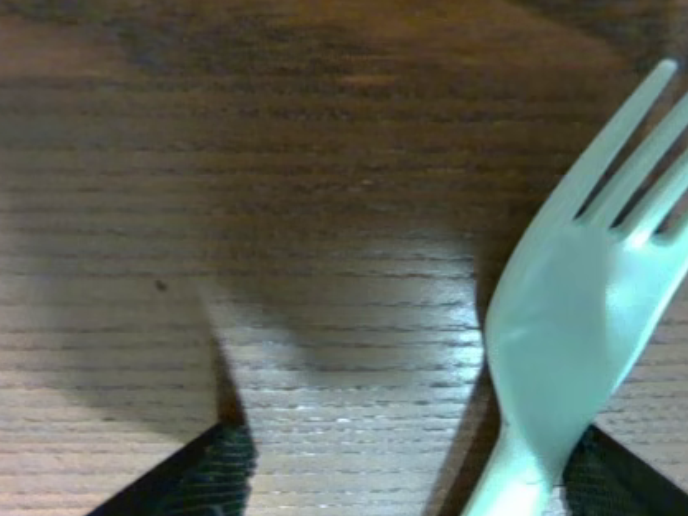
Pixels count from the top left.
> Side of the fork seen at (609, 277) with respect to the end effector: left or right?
Right.
